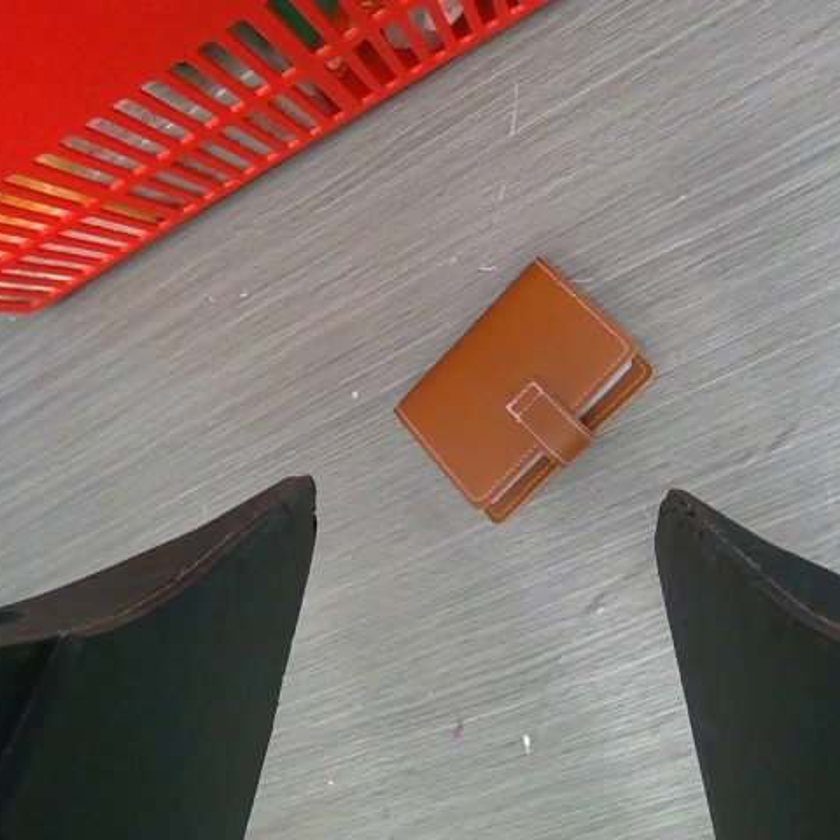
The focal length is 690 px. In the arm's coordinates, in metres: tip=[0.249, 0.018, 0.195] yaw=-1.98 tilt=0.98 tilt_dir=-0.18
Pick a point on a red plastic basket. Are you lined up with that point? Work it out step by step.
Red plastic basket: pixel (34, 109)
Where the gripper would land if lowered vertically: (612, 484)
Error right in the image ≈ -0.198 m
Error up in the image ≈ 0.143 m
Image right, in the arm's axes = (cos(yaw), sin(yaw)) = (cos(-1.98), sin(-1.98)) = (-0.398, -0.917)
Image up, in the arm's axes = (-sin(yaw), cos(yaw)) = (0.917, -0.398)
Move = error right * image right + error up * image up = -0.198 * (-0.398, -0.917) + 0.143 * (0.917, -0.398) = (0.210, 0.125) m
New position = tip + move = (0.249, 0.018) + (0.210, 0.125) = (0.459, 0.143) m
Distance to move = sqrt(0.210^2 + 0.125^2) = 0.244 m
Lined up (within 0.02 m)? 0.244 >= 0.02, so no
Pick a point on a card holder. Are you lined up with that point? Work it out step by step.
Card holder: pixel (513, 403)
Where the gripper would land if lowered vertically: (612, 484)
Error right in the image ≈ -0.041 m
Error up in the image ≈ 0.037 m
Image right, in the arm's axes = (cos(yaw), sin(yaw)) = (cos(-1.98), sin(-1.98)) = (-0.398, -0.917)
Image up, in the arm's axes = (-sin(yaw), cos(yaw)) = (0.917, -0.398)
Move = error right * image right + error up * image up = -0.041 * (-0.398, -0.917) + 0.037 * (0.917, -0.398) = (0.050, 0.023) m
New position = tip + move = (0.249, 0.018) + (0.050, 0.023) = (0.299, 0.041) m
Distance to move = sqrt(0.050^2 + 0.023^2) = 0.055 m
Lined up (within 0.02 m)? 0.055 >= 0.02, so no
